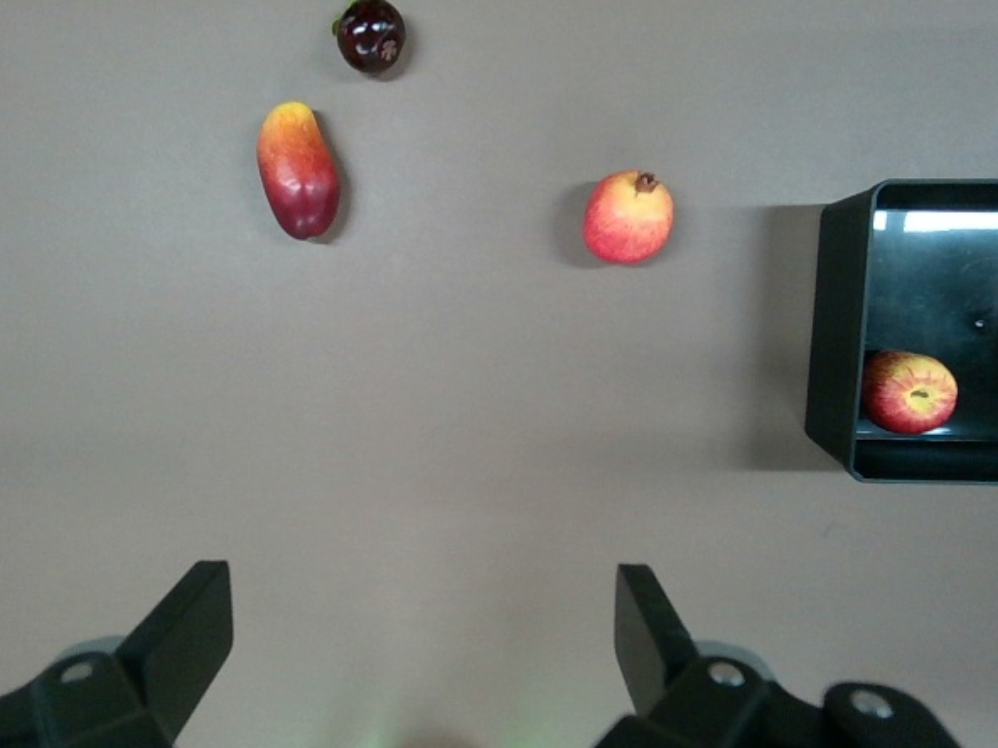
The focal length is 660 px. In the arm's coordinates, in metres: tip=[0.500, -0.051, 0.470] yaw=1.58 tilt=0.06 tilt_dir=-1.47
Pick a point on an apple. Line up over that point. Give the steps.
Apple: at (629, 208)
Where the gripper would land: (485, 368)
Offset right in the image ≈ 0.123 m
Offset up in the image ≈ 0.142 m
Image right, in the arm's axes = (cos(yaw), sin(yaw)) = (cos(1.58), sin(1.58)) = (-0.009, 1.000)
Image up, in the arm's axes = (-sin(yaw), cos(yaw)) = (-1.000, -0.009)
Move = offset right × image right + offset up × image up = 0.123 × (-0.009, 1.000) + 0.142 × (-1.000, -0.009) = (-0.143, 0.122) m
Goal = tip + move = (0.500, -0.051) + (-0.143, 0.122) = (0.357, 0.071) m
Length of the move = √((-0.143)² + 0.122²) = 0.188 m
Lined up before the move (within 0.02 m)? 0.188 ≥ 0.02, so no
